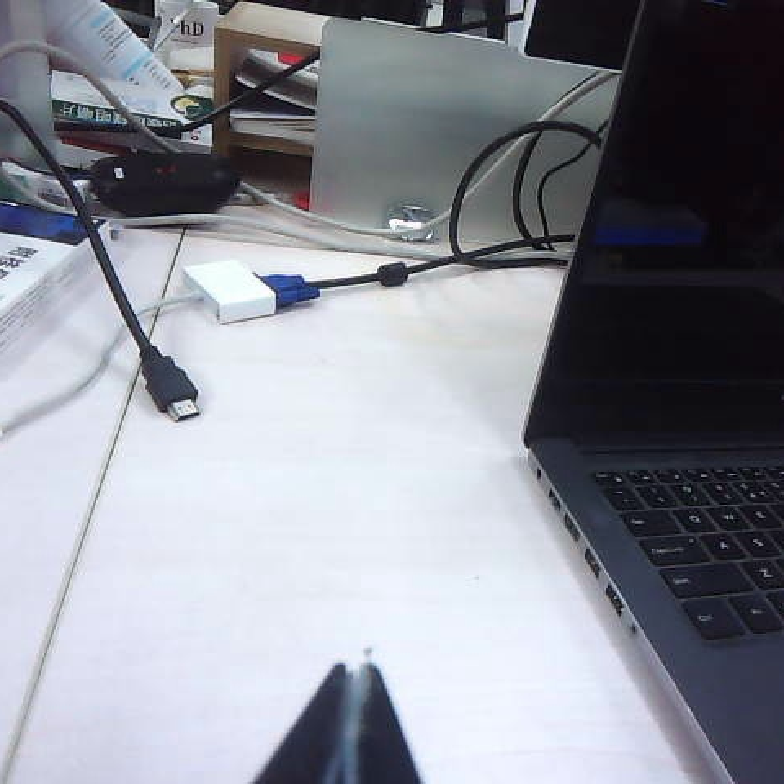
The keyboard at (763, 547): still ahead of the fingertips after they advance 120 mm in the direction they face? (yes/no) Yes
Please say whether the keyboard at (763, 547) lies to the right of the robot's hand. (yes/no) Yes
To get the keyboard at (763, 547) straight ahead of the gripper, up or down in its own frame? Down
